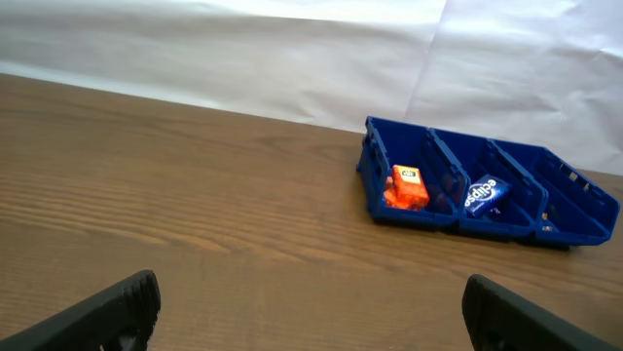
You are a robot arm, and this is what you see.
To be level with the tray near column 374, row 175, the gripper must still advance 303 mm.
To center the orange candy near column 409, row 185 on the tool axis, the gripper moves 113 mm right and 113 mm down.
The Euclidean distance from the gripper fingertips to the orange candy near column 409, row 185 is 327 mm.
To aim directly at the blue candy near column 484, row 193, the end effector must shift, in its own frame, down.
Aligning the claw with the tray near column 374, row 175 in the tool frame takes 71 mm right and 110 mm down.
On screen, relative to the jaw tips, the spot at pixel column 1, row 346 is lower.
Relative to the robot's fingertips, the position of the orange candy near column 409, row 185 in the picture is higher.
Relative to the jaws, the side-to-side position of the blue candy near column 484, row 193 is 212 mm right.
